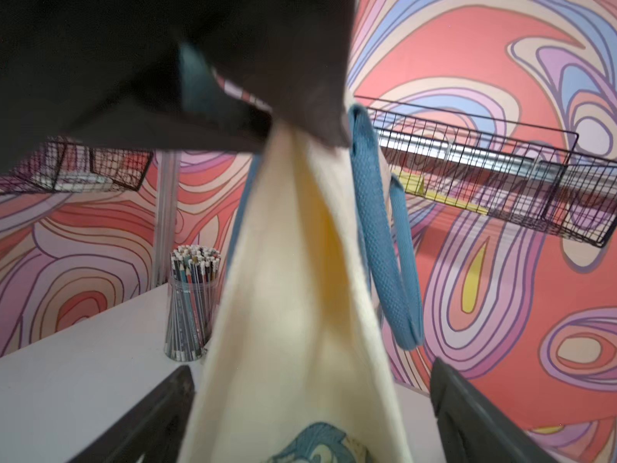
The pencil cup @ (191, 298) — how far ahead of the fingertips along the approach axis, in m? 0.297 metres.
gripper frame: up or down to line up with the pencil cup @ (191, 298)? Down.
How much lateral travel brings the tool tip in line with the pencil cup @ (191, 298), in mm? 225 millimetres to the left.
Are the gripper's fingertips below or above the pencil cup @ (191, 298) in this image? Below.
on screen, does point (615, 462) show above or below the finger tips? Below.
